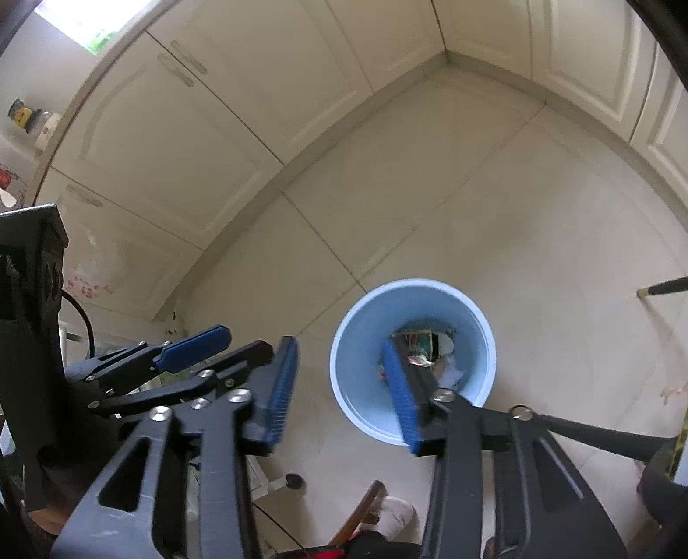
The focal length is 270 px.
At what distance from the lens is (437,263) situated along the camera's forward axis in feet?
2.131

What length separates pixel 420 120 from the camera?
806 mm

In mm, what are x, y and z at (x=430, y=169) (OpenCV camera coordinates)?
(260, -327, 736)

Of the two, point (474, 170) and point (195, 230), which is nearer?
point (474, 170)

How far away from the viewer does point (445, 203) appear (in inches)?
27.05

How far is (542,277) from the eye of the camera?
523 millimetres

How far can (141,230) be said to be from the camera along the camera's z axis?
73.4 cm

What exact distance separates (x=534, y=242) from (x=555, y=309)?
17.3 centimetres

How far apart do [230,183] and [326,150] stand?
37.3 cm

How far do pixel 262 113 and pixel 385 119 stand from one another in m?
0.444

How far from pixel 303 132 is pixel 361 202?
35.9 cm

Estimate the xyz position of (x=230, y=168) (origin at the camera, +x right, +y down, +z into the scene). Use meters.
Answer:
(-0.382, -0.375, 0.805)

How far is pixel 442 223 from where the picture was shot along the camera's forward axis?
2.216 ft

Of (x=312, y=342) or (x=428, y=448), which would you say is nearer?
(x=428, y=448)

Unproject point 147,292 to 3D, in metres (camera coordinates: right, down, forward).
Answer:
(-0.819, 0.056, 0.920)

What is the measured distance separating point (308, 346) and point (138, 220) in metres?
0.706

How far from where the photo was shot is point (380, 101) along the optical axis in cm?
91.1

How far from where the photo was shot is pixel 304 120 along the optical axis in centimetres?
82.7

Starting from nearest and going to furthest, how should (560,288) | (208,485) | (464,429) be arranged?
(208,485) → (464,429) → (560,288)

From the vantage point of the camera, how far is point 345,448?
1.947 feet

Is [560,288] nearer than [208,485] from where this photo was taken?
No

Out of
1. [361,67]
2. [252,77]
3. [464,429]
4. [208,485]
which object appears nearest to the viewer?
[208,485]

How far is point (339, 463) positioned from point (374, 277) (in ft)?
1.650
